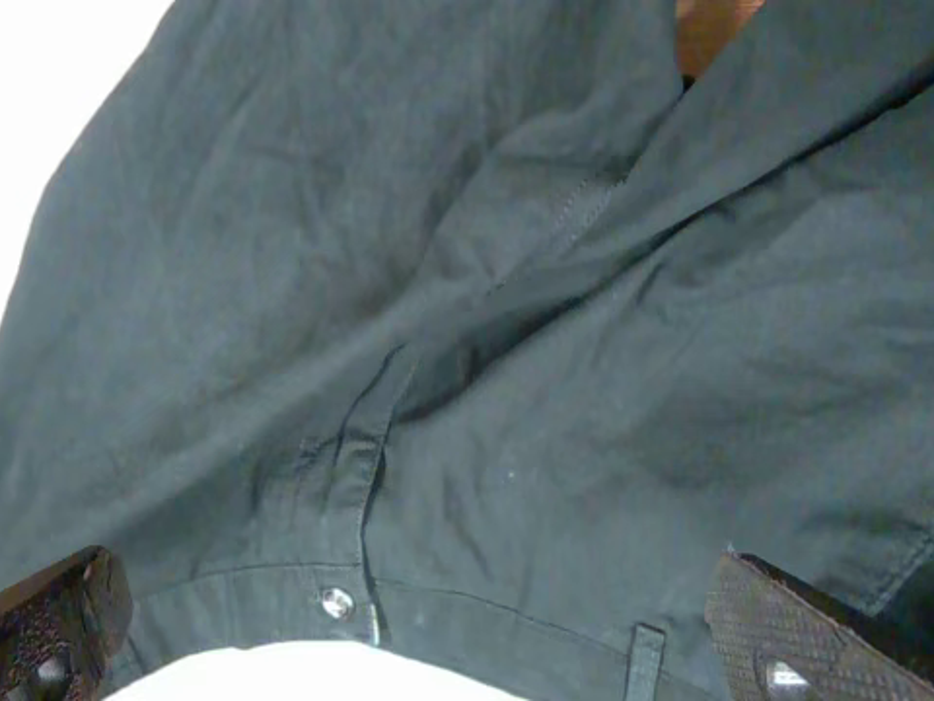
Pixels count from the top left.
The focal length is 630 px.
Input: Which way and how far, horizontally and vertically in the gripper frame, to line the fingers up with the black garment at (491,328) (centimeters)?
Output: right 2.9 cm, down 2.9 cm
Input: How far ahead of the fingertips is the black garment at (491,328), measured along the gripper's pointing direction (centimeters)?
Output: roughly 16.8 cm
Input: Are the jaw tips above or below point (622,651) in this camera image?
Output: above
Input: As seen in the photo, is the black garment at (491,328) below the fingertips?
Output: no
